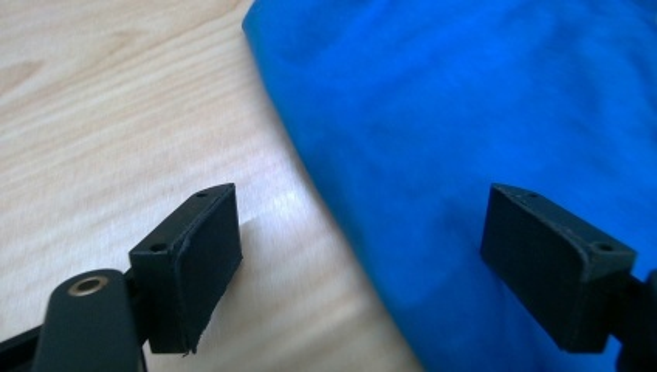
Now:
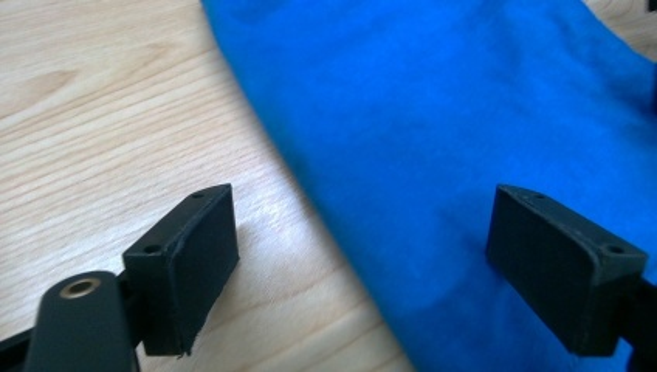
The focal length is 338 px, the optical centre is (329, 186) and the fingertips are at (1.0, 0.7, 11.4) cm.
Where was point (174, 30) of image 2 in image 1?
[140, 17]
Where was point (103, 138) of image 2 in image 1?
[68, 129]
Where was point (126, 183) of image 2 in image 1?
[98, 173]
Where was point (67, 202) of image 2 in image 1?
[35, 194]
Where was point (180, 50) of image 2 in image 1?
[146, 37]
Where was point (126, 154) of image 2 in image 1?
[96, 144]
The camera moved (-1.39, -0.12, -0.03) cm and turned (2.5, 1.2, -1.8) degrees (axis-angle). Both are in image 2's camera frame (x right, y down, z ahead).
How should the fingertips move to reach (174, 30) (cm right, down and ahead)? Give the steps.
Match in image 1: (140, 17)
Lens distortion: small
Without the rotation = (140, 17) rotated by (-2.5, -1.2, 1.8) degrees = (140, 27)
Shift in x = 140 - 174 = -34 px
Pixels from centre = 140 - 329 = -189 px
Depth = (focal length × move right - pixels from centre × move ahead) / shift = (338 × (-1.39) - (-189) × (-0.03)) / (-34) = (-469.82 - 5.67) / (-34) = -475.49 / (-34) = 14.0 cm
Right of the camera = (x - centre x) × depth / focal length = (174 - 329) × 14.0 / 338 = -6.4 cm
Down from the camera = (y - centre y) × depth / focal length = (30 - 186) × 14.0 / 338 = -6.5 cm
From the fingertips = (right, down, depth) - fingertips = (-6.4, -6.5, 14.0) - (1.0, 0.7, 11.4) = (-7.4, -7.2, 2.6) cm
Between the fingers? no
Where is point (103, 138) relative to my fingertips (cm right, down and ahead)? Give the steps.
Match in image 1: (68, 129)
Lens distortion: small
Without the rotation = (68, 129) rotated by (-2.5, -1.2, 1.8) degrees = (60, 135)
Shift in x = 60 - 103 = -43 px
Pixels from centre = 60 - 329 = -269 px
Depth = (focal length × move right - pixels from centre × move ahead) / shift = (338 × (-1.39) - (-269) × (-0.03)) / (-43) = (-469.82 - 8.07) / (-43) = -477.89 / (-43) = 11.1 cm
Right of the camera = (x - centre x) × depth / focal length = (103 - 329) × 11.1 / 338 = -7.4 cm
Down from the camera = (y - centre y) × depth / focal length = (138 - 186) × 11.1 / 338 = -1.6 cm
From the fingertips = (right, down, depth) - fingertips = (-7.4, -1.6, 11.1) - (1.0, 0.7, 11.4) = (-8.4, -2.3, -0.3) cm
Between the fingers? no
